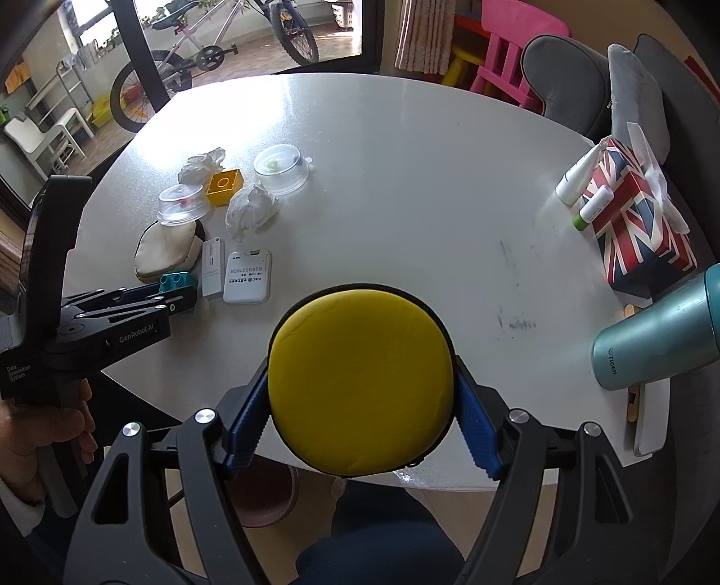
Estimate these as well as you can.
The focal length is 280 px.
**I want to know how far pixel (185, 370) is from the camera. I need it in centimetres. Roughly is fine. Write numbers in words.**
Nineteen centimetres.

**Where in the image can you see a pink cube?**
Not in this picture.

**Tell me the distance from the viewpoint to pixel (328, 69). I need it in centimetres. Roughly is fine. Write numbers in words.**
One hundred nine centimetres.

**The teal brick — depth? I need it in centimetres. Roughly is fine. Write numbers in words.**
Twenty centimetres.

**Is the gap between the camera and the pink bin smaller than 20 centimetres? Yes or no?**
No.

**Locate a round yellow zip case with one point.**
(360, 378)

